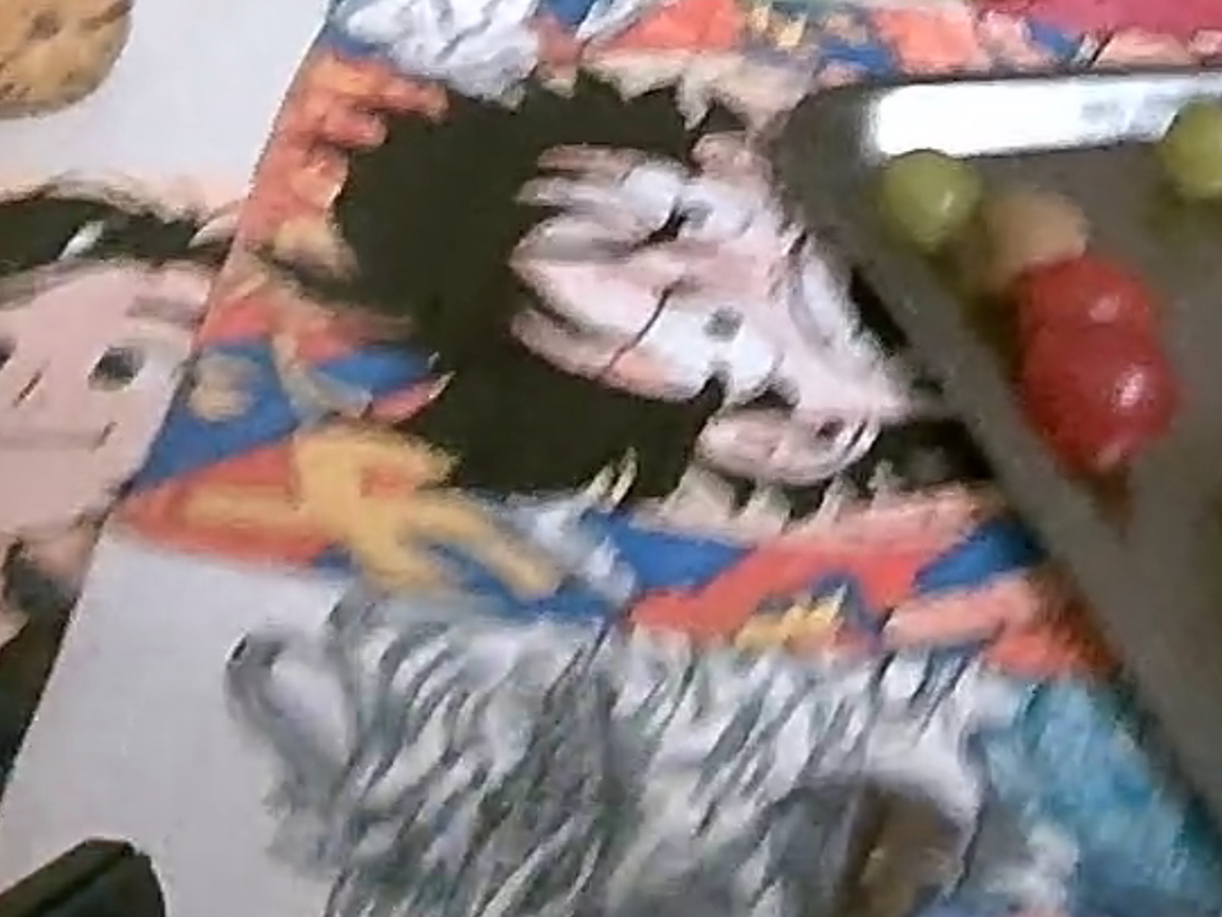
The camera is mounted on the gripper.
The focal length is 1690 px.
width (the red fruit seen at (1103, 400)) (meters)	0.032
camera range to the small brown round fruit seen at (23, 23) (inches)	14.6
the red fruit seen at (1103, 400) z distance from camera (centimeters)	32.4
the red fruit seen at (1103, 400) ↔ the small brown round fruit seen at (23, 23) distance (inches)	10.3
